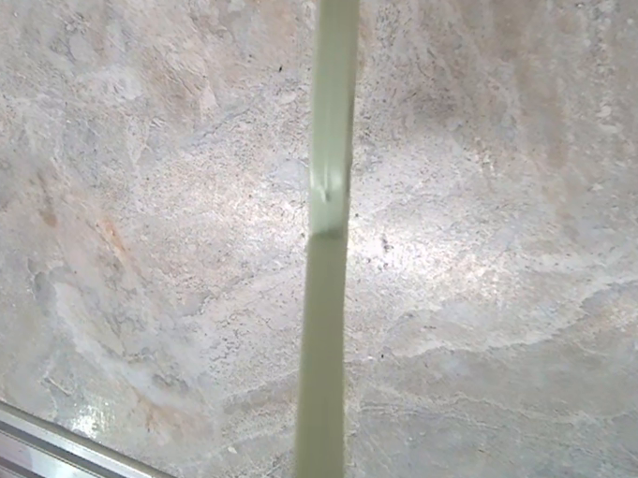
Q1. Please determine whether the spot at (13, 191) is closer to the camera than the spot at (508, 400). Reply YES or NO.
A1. NO

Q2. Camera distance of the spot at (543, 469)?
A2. 28.9 cm

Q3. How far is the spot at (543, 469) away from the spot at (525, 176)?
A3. 12.6 cm

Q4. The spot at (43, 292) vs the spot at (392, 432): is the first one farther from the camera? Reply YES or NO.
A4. YES

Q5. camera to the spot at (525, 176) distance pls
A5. 24.5 cm

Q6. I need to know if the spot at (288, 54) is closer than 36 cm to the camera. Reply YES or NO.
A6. YES

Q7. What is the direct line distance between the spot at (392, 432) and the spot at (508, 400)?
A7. 5.9 cm

